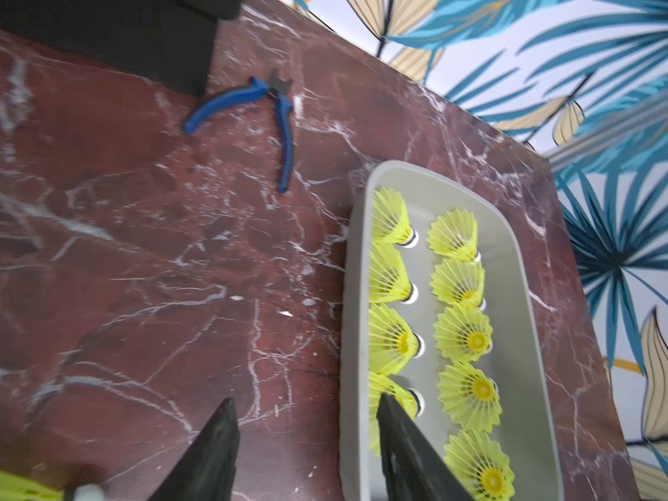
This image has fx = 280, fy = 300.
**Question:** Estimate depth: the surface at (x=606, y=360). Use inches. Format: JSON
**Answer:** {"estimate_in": 24}

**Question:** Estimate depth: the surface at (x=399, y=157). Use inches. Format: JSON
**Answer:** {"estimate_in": 17}

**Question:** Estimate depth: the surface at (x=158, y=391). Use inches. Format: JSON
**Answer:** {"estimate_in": 8}

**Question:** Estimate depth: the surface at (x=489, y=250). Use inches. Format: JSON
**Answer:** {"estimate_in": 17}

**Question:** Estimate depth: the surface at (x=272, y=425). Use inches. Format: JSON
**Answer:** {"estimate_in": 9}

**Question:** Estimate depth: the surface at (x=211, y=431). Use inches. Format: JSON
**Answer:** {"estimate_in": 3}

